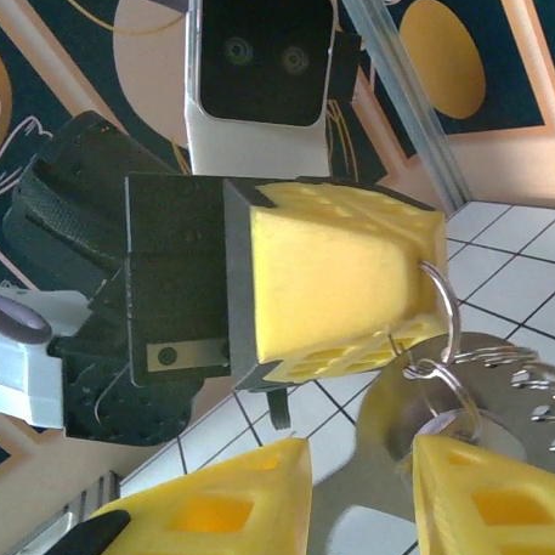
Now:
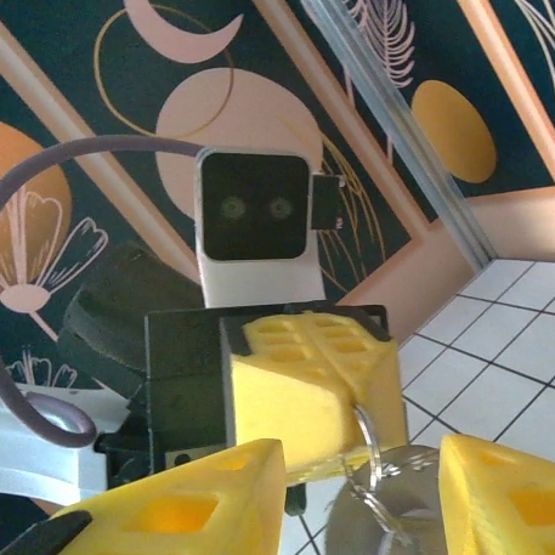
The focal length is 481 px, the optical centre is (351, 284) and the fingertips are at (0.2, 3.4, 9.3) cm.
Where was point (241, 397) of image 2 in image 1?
[264, 256]
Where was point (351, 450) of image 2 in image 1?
[412, 318]
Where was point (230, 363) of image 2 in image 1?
[249, 218]
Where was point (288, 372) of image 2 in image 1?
[330, 224]
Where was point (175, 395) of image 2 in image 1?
[161, 277]
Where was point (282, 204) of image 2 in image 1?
[297, 56]
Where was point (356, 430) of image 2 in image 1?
[423, 291]
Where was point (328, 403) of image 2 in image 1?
[386, 258]
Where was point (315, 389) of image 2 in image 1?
[368, 241]
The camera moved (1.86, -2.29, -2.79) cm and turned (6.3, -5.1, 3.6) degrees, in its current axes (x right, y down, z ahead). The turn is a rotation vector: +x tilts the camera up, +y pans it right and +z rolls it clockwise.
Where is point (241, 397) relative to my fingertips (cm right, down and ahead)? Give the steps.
In image 1: (264, 256)
Lens distortion: small
Without the rotation = (264, 256) rotated by (-6.3, 5.1, -3.6) degrees = (308, 313)
Parallax in y = 313 - 397 = -84 px
Pixels from centre = 313 - 284 = 29 px
Depth = (focal length * move down - pixels from centre * move ahead) / parallax = (481 * (-2.29) - 29 * (-2.79)) / (-84) = (-1101.49 - (-80.91)) / (-84) = -1020.58 / (-84) = 12.1 cm
Right of the camera = (x - centre x) * depth / focal length = (241 - 351) * 12.1 / 481 = -2.8 cm
Down from the camera = (y - centre y) * depth / focal length = (397 - 284) * 12.1 / 481 = 2.8 cm
Offset = (right, down, depth) - fingertips = (-2.8, 2.8, 12.1) - (0.2, 3.4, 9.3) = (-3.0, -0.6, 2.8) cm
Between the fingers? no
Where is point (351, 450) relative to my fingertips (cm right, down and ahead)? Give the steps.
In image 1: (412, 318)
Lens distortion: small
Without the rotation = (412, 318) rotated by (-6.3, 5.1, -3.6) degrees = (461, 367)
Parallax in x = 461 - 351 = 110 px
Pixels from centre = 461 - 351 = 110 px
Depth = (focal length * move right - pixels from centre * move ahead) / parallax = (481 * 1.86 - 110 * (-2.79)) / 110 = (894.66 - (-306.9)) / 110 = 1201.56 / 110 = 10.9 cm
Right of the camera = (x - centre x) * depth / focal length = (351 - 351) * 10.9 / 481 = 0.0 cm
Down from the camera = (y - centre y) * depth / focal length = (450 - 284) * 10.9 / 481 = 3.8 cm
Offset = (right, down, depth) - fingertips = (0.0, 3.8, 10.9) - (0.2, 3.4, 9.3) = (-0.2, 0.4, 1.6) cm
Between the fingers? maybe
